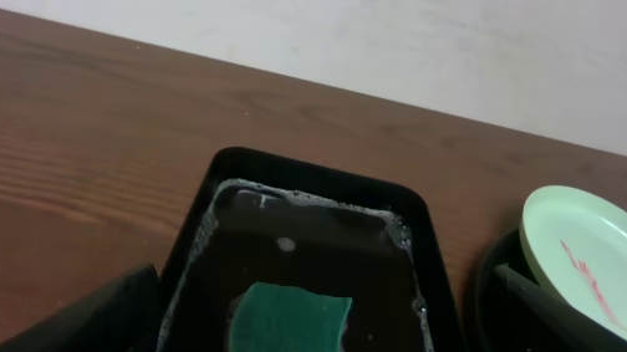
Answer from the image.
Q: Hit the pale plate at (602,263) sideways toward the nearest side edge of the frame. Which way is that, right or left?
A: right
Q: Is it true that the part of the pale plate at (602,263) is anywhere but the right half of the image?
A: no
